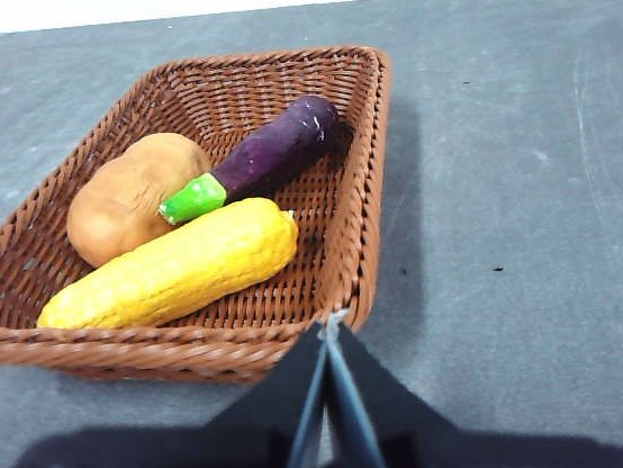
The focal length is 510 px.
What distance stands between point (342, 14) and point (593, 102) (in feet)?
1.171

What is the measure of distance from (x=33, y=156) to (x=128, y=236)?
0.259m

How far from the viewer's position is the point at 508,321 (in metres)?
0.253

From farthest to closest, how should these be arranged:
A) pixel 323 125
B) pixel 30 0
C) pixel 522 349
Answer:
pixel 30 0
pixel 323 125
pixel 522 349

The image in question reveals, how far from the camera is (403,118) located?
1.388 feet

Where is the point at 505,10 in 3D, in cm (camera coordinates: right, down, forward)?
(22.3, -25.7, 57.7)

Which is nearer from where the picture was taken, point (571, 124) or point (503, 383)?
point (503, 383)

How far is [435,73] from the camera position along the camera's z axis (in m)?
0.478

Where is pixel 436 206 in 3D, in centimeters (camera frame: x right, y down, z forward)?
(8.2, -1.8, 32.9)

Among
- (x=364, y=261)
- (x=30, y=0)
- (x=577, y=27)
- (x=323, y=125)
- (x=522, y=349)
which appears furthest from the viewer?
(x=30, y=0)

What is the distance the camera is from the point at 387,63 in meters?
0.357

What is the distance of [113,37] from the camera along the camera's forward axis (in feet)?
2.290

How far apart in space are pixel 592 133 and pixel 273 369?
0.355 meters

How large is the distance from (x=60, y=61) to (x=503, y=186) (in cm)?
57.4

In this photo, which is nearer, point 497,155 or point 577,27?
point 497,155

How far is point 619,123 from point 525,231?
0.146 metres

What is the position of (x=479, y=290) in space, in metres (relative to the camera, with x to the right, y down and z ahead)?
(0.091, 0.031, 0.270)

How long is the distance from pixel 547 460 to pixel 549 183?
0.310 meters

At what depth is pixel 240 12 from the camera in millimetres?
709

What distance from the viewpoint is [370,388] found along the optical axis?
0.300 feet

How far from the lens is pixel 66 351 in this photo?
19.7cm

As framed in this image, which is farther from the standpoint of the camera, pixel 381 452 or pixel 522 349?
pixel 522 349

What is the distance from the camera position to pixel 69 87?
1.906 ft
